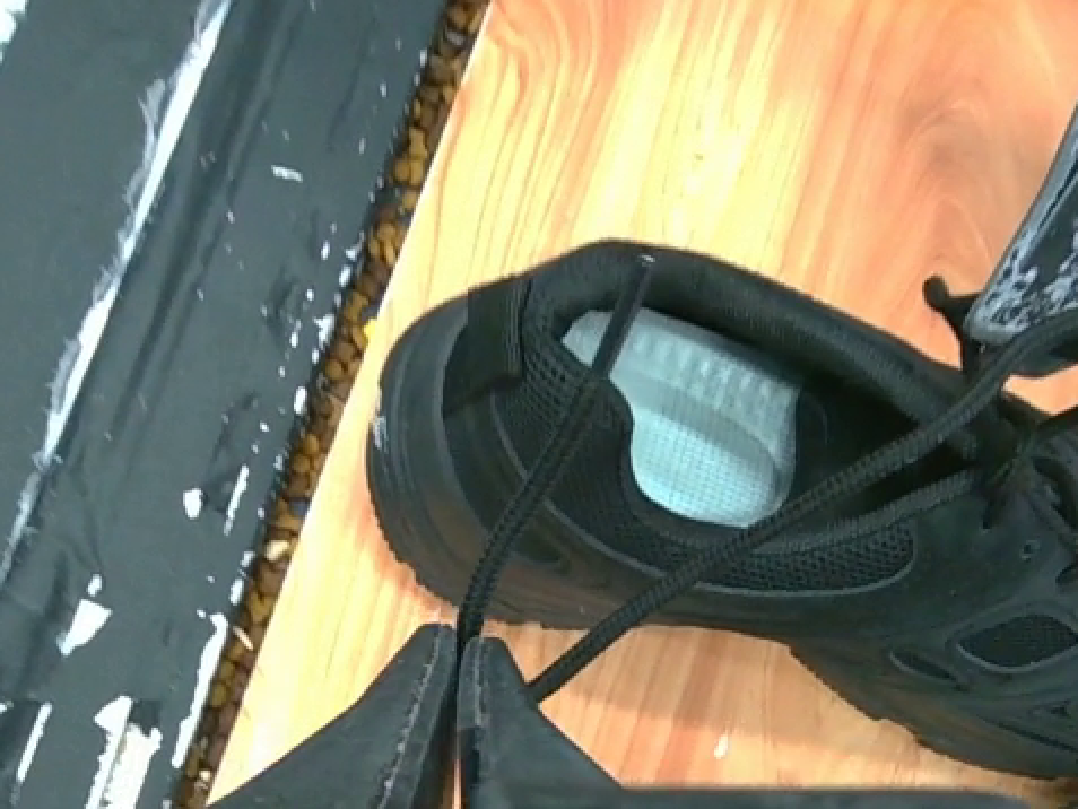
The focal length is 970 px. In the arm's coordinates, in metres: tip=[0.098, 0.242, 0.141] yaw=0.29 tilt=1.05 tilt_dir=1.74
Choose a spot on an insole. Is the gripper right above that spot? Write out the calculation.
Insole: at (708, 394)
Where the gripper would land: (392, 671)
Error right in the image ≈ 0.063 m
Error up in the image ≈ 0.060 m
Image right, in the arm's axes = (cos(yaw), sin(yaw)) = (cos(0.29), sin(0.29)) = (0.958, 0.286)
Image up, in the arm's axes = (-sin(yaw), cos(yaw)) = (-0.286, 0.958)
Move = error right · image right + error up · image up = 0.063 · (0.958, 0.286) + 0.060 · (-0.286, 0.958) = (0.043, 0.075) m
Goal = tip + move = (0.098, 0.242) + (0.043, 0.075) = (0.141, 0.317) m
Length of the move = √(0.043² + 0.075²) = 0.086 m
Lined up (within 0.02 m)? 0.086 ≥ 0.02, so no
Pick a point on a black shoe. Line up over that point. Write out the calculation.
Black shoe: at (1029, 593)
Where the gripper would land: (392, 671)
Error right in the image ≈ 0.131 m
Error up in the image ≈ 0.014 m
Image right, in the arm's axes = (cos(yaw), sin(yaw)) = (cos(0.29), sin(0.29)) = (0.958, 0.286)
Image up, in the arm's axes = (-sin(yaw), cos(yaw)) = (-0.286, 0.958)
Move = error right · image right + error up · image up = 0.131 · (0.958, 0.286) + 0.014 · (-0.286, 0.958) = (0.121, 0.051) m
Goal = tip + move = (0.098, 0.242) + (0.121, 0.051) = (0.219, 0.293) m
Length of the move = √(0.121² + 0.051²) = 0.131 m
Lined up before moving (within 0.02 m)? 0.131 ≥ 0.02, so no
